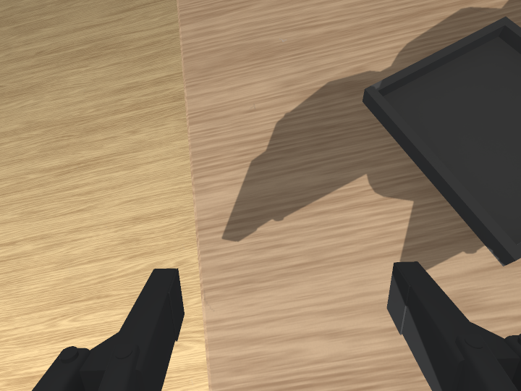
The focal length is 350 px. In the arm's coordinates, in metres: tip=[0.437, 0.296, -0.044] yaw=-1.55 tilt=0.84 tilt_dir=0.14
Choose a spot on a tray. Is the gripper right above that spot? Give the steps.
Tray: pixel (464, 129)
Going straight down, the gripper lands at: (290, 297)
Gap right in the picture ≈ 0.098 m
Gap up in the picture ≈ 0.080 m
Picture right, in the arm's axes = (cos(yaw), sin(yaw)) = (cos(-1.55), sin(-1.55)) = (0.021, -1.000)
Picture up, in the arm's axes = (-sin(yaw), cos(yaw)) = (1.000, 0.021)
Move = gap right × picture right + gap up × picture up = 0.098 × (0.021, -1.000) + 0.080 × (1.000, 0.021) = (0.082, -0.096) m
Goal = tip + move = (0.437, 0.296) + (0.082, -0.096) = (0.519, 0.200) m
Length of the move = √(0.082² + (-0.096)²) = 0.126 m
Lined up (within 0.02 m)? 0.126 ≥ 0.02, so no
